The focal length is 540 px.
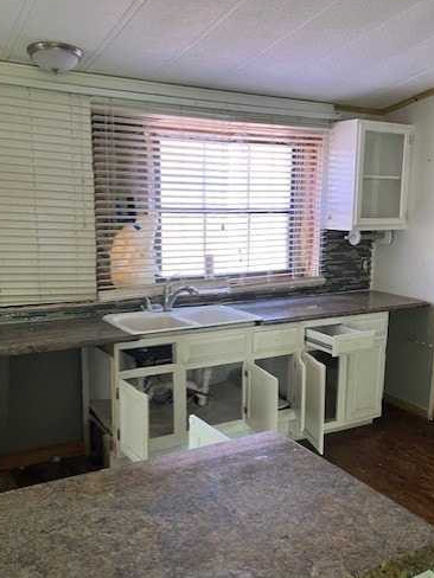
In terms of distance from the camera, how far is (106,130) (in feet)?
9.86

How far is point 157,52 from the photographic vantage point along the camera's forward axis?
8.75 feet

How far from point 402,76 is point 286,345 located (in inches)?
69.1

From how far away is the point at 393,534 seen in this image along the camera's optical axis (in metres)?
0.90

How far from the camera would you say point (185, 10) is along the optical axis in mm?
2261

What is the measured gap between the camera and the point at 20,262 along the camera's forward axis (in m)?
2.86

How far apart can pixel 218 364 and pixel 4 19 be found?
1838mm

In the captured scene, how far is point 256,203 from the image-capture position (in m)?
3.54

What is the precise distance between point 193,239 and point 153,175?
457mm

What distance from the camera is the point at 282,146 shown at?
3606 millimetres

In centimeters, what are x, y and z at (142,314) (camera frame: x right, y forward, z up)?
(-42, 309, -14)

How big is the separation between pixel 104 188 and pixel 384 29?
1.63 meters

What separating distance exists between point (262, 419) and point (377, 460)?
2.59 feet

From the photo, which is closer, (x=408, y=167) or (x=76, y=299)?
(x=76, y=299)

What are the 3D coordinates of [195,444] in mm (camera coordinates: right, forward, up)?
(-61, 1513, -436)

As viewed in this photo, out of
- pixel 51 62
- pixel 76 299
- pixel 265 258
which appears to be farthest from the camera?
pixel 265 258

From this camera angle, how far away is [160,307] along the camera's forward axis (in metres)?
3.18

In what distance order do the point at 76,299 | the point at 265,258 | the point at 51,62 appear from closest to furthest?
the point at 51,62 < the point at 76,299 < the point at 265,258

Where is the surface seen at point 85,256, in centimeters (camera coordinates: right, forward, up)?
(-71, 301, 18)

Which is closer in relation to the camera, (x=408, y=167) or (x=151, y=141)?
(x=151, y=141)

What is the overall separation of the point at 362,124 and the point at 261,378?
178 centimetres

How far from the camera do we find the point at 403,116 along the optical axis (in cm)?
380

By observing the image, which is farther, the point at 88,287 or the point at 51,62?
the point at 88,287
